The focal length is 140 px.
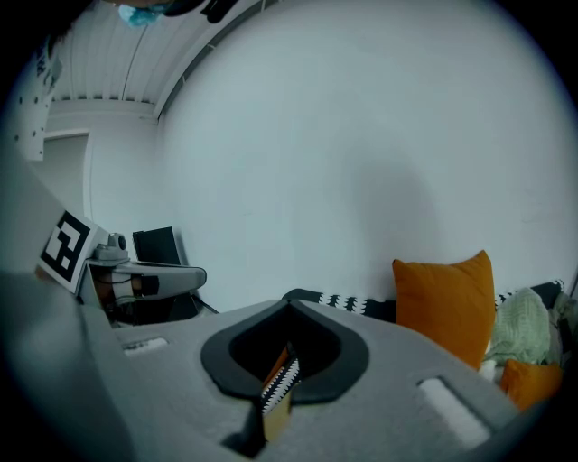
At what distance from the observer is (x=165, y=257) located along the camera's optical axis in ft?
3.54

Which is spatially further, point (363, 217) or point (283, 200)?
point (283, 200)

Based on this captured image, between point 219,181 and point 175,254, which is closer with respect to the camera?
point 219,181

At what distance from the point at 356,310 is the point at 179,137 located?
1.95 meters

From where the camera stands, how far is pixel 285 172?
527 mm

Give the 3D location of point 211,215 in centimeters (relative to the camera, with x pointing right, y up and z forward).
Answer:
(-53.6, 11.3, 84.7)

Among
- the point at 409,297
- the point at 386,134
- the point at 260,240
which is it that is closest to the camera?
the point at 409,297

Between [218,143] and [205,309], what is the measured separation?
1632 millimetres

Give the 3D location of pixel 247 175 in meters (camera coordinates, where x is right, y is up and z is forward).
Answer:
(-0.217, 0.279, 0.630)

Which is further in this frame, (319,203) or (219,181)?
(219,181)

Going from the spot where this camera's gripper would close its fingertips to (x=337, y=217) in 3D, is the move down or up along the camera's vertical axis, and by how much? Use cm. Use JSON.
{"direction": "up", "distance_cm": 10.2}

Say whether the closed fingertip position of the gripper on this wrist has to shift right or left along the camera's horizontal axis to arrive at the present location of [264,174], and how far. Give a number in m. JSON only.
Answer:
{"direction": "left", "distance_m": 0.113}

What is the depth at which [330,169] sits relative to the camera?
17.33 inches

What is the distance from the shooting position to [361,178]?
0.40 metres

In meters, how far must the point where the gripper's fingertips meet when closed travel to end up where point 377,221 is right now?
0.42

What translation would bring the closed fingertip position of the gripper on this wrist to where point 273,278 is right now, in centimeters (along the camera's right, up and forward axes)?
(-8.3, -18.3, 56.2)

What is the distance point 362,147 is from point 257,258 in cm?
66.5

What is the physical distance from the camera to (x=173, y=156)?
1.11 m

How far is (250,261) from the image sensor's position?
2.392 feet

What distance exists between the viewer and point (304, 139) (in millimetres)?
460

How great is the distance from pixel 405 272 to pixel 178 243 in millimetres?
1973

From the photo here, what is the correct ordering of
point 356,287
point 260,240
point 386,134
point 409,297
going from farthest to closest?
point 260,240 > point 356,287 > point 386,134 > point 409,297

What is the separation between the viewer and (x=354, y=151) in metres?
0.39

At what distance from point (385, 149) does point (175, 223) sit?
190.2cm

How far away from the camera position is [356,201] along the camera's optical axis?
0.42 m

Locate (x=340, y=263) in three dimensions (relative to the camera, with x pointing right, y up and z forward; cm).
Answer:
(18.3, -12.0, 48.7)

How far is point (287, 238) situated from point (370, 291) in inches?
15.31
